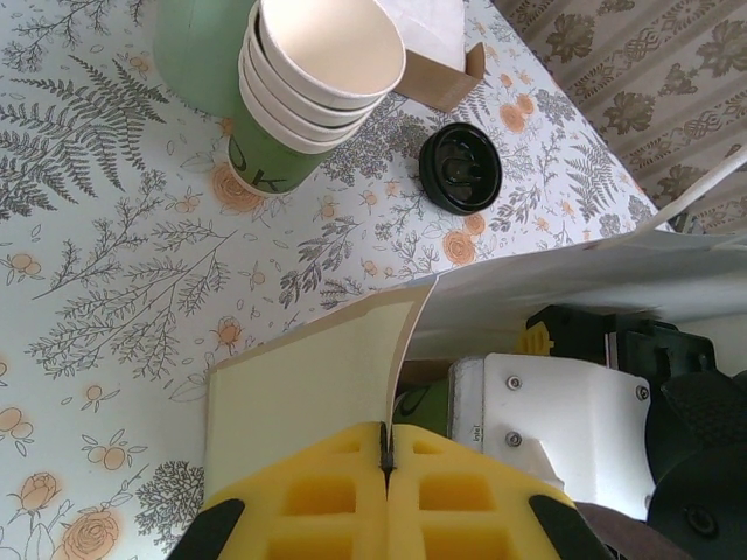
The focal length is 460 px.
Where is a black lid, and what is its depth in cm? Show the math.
Location: (460, 163)
Edges: (440, 130), (480, 210)
Size in the image = sqrt((480 - 440)**2 + (210 - 130)**2) = 89 px
Real size ~ 8.8 cm
Depth = focal length * real size / size in the image = 460 * 8.8 / 89 = 45.5 cm
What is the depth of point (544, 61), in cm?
69.9
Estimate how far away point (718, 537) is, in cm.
8.6
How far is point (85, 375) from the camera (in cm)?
28.4
